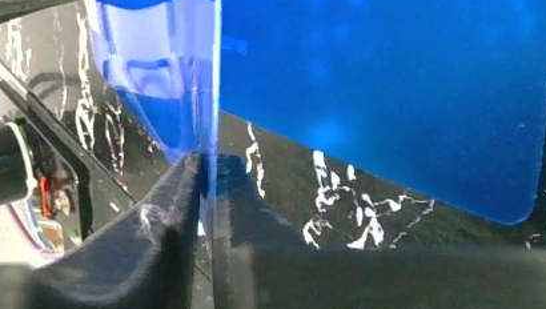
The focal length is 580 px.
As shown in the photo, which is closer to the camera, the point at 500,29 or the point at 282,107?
the point at 500,29

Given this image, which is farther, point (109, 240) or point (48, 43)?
point (48, 43)

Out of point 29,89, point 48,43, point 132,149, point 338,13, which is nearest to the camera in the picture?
point 338,13

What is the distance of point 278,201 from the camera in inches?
8.79

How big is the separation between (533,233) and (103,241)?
0.347 ft

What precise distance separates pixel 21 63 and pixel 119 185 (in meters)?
0.167

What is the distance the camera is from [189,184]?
0.118m

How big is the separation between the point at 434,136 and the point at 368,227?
1.71 inches

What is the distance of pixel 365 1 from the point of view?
0.536 ft

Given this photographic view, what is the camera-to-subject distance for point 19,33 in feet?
1.423

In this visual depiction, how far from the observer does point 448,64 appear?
149mm

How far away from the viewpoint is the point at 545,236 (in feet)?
0.470

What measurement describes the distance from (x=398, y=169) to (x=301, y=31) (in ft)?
0.176

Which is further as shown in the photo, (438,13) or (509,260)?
(438,13)

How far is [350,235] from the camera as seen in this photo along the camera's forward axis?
0.647ft

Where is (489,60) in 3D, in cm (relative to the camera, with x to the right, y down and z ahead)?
(5.2, -2.3, 14.0)

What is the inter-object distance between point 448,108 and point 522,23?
1.17 inches

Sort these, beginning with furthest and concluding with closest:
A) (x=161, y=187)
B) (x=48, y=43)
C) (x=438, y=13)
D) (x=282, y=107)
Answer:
(x=48, y=43), (x=282, y=107), (x=438, y=13), (x=161, y=187)

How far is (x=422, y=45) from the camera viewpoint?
0.153 metres

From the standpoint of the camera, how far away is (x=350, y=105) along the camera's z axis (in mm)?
179

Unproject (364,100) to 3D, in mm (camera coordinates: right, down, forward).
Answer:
(27, -16, 174)

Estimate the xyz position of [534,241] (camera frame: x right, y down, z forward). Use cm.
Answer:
(6.3, 2.1, 14.6)

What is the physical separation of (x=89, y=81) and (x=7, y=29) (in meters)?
0.170
